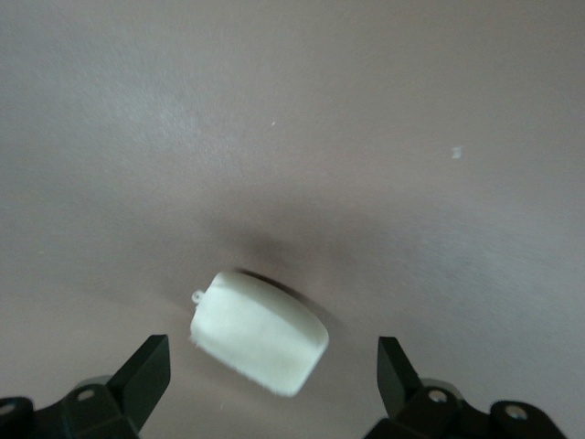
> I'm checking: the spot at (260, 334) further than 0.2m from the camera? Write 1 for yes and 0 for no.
0
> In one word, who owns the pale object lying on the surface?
Unknown
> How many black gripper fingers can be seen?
Two
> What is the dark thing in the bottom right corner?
A black gripper finger
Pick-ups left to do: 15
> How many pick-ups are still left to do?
15 pick-ups
